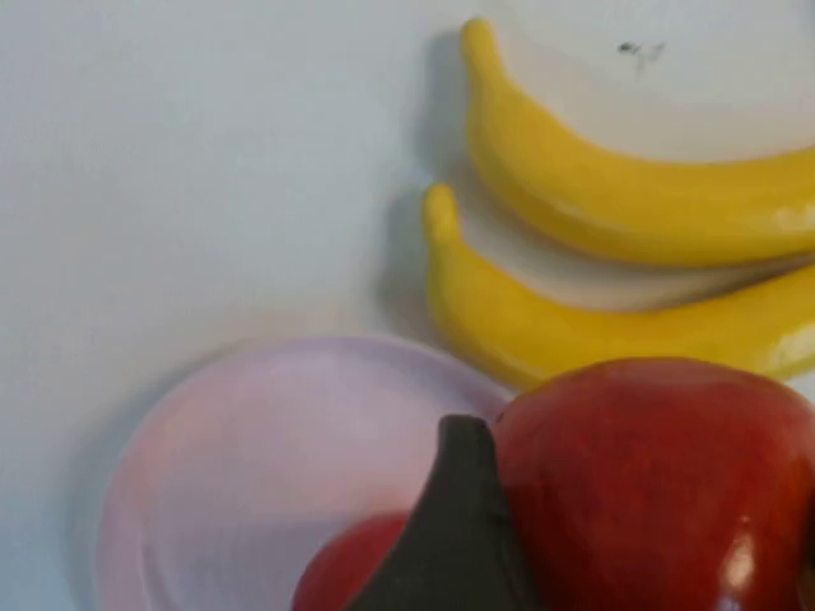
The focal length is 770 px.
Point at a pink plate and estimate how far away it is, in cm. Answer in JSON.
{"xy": [296, 439], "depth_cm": 30.3}
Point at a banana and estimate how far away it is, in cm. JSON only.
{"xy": [618, 206], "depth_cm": 26.5}
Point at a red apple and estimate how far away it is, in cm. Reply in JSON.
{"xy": [657, 474], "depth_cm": 9.2}
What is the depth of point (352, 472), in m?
0.301
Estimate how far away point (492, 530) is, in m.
0.079
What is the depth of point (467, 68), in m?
0.288
